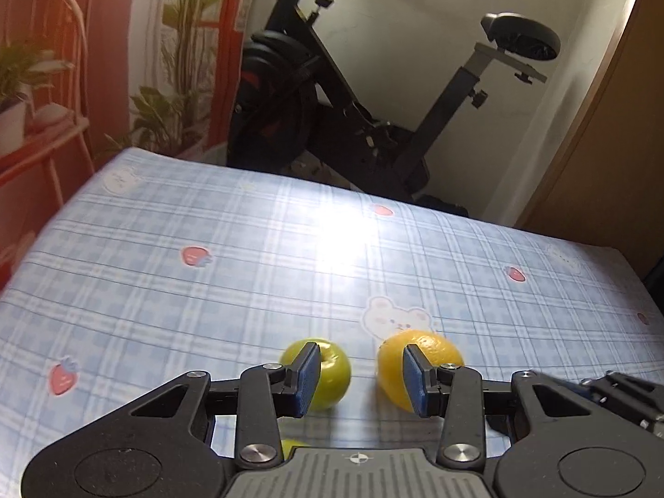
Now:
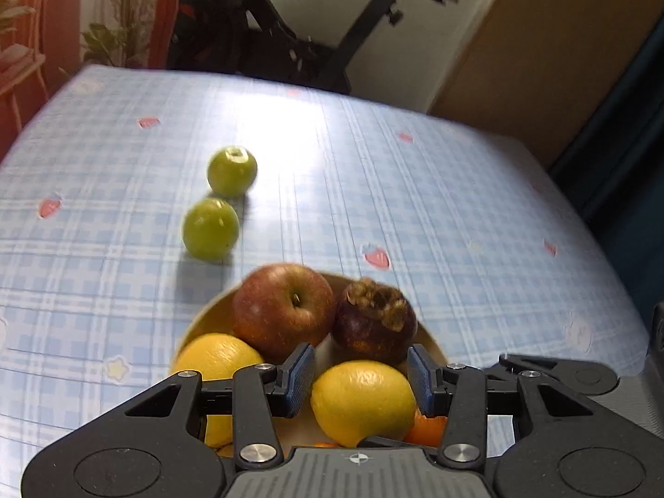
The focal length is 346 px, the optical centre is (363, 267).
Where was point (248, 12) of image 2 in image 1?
[317, 85]
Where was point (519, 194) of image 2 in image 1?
[630, 335]
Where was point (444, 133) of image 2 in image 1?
[553, 261]
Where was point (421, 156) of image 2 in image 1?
[535, 303]
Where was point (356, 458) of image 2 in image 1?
on the gripper
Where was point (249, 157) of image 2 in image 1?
[340, 364]
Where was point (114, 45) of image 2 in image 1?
[169, 113]
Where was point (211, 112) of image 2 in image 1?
[279, 246]
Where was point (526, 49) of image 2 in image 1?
[632, 147]
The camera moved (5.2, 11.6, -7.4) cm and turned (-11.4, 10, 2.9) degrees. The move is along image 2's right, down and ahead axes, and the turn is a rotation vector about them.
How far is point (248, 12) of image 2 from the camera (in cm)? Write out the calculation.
Same point in image 1: (317, 85)
Lens distortion: too large to triangulate
Depth ≈ 85.8 cm
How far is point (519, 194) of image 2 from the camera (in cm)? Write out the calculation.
Same point in image 1: (630, 335)
Lens distortion: too large to triangulate
Depth ≈ 51.7 cm
